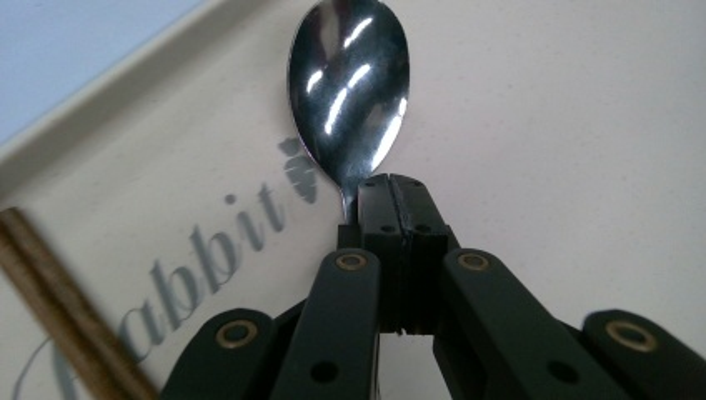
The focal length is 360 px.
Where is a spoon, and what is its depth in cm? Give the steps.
Location: (348, 57)
Opposite edges: (292, 111), (403, 111)
Size in the image = 403 − 292 = 111 px
True size ≈ 3.0 cm
Depth = focal length × true size ÷ size in the image = 360 × 3.0 ÷ 111 = 9.7 cm
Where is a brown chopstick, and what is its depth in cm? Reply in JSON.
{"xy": [114, 379], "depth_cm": 8.8}
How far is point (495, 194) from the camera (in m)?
0.123
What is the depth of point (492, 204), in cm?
12.2
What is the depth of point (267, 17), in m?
0.108
